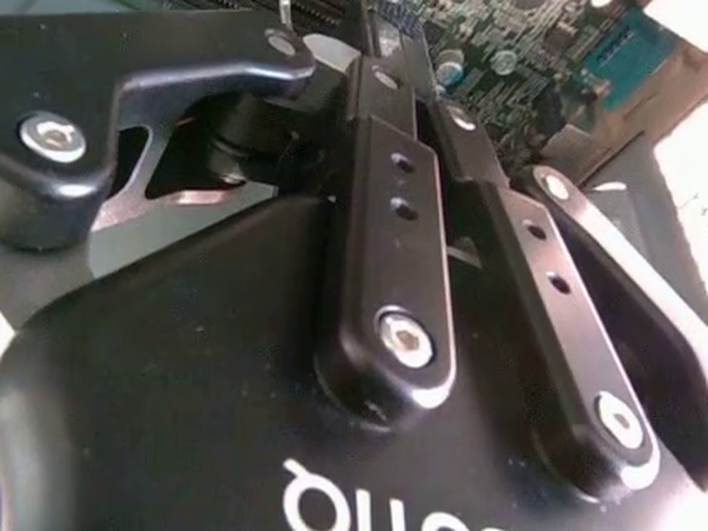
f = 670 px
How far does the point at (304, 338) lie from the point of view of this shot?
a) 4.2 cm b) 6.7 cm
b)
Compare the depth of the point at (480, 386) and the point at (212, 111); which is closer to the camera?
a) the point at (480, 386) b) the point at (212, 111)
a)
The point at (144, 441): less than 3 cm from camera?
a) Yes b) No
b)
Given the point at (157, 50) and the point at (672, 202), return the one closer to the camera.
a) the point at (672, 202) b) the point at (157, 50)
b)
Compute the norm of the vector from the point at (473, 234) to the point at (212, 111).
a) 9.4 cm b) 2.0 cm c) 4.4 cm
c)
